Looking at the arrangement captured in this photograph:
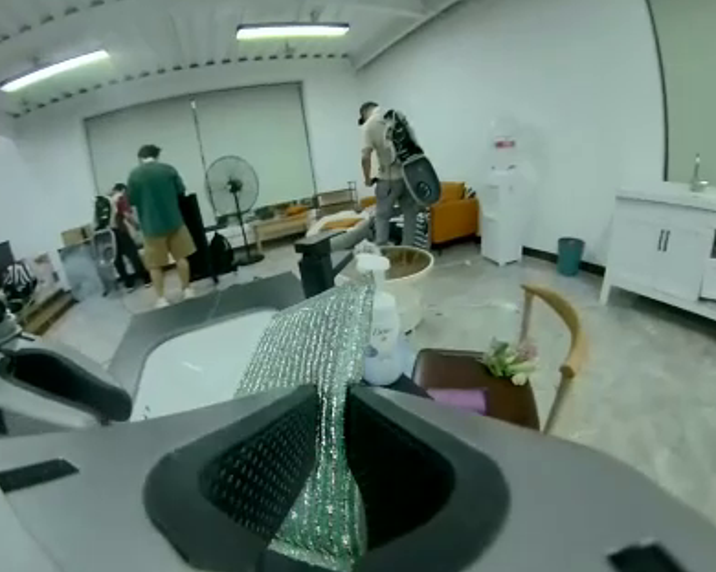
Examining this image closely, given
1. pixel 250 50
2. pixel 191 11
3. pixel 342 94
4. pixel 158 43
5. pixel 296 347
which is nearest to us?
pixel 296 347

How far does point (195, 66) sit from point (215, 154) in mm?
1366

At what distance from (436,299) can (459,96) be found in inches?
91.77

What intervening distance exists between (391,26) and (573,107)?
8.454 ft

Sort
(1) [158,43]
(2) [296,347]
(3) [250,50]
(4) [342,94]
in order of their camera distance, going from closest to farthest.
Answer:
(2) [296,347]
(1) [158,43]
(3) [250,50]
(4) [342,94]

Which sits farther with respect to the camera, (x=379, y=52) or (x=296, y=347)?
(x=379, y=52)

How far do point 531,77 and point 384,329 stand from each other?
9.495 ft

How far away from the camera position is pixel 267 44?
2.77 metres

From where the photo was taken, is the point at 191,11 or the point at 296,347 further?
the point at 191,11

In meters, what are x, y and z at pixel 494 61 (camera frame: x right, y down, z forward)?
(1.408, -2.162, 2.067)

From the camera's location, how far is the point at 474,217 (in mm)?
3015

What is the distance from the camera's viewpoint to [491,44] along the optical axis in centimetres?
200.3

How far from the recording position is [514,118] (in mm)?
2186

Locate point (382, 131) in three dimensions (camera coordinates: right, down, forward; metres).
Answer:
(0.222, -1.276, 2.067)

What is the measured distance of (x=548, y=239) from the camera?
235.3 centimetres

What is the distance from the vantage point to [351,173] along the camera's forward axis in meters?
4.50

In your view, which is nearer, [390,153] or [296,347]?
[296,347]

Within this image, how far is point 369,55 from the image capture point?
3316mm

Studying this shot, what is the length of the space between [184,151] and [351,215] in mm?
2681

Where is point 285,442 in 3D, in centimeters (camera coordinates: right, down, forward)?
(-2.4, 5.4, 8.7)

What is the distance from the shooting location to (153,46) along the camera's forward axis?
6.466ft

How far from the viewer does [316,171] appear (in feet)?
13.94

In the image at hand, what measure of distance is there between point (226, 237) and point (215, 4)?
2.82 m
